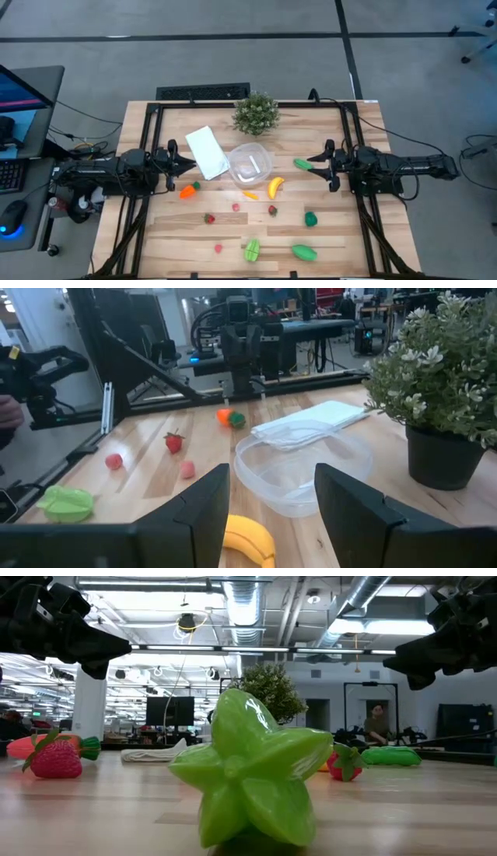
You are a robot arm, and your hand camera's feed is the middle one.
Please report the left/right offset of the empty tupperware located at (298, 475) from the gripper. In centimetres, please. 6.5 cm to the right
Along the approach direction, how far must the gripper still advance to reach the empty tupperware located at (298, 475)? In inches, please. 9.3 in
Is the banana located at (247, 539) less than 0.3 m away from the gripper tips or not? yep
